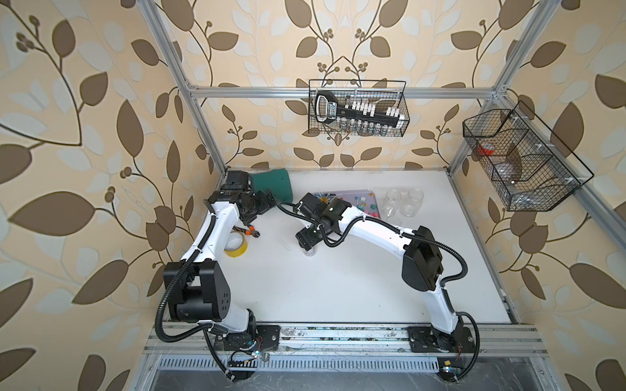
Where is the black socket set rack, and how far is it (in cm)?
(356, 118), 87.1 cm
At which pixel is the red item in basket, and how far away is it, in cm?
(487, 150), 82.5 cm
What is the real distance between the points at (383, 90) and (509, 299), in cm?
89.9
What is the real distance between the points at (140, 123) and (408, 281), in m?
0.871
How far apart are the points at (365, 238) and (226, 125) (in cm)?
83.1
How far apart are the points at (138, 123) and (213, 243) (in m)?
0.511
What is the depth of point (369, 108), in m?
0.836
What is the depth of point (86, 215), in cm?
56.4
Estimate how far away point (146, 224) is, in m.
0.742
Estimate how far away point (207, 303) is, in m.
0.439
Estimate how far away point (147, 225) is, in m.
0.743
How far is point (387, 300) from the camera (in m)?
0.843
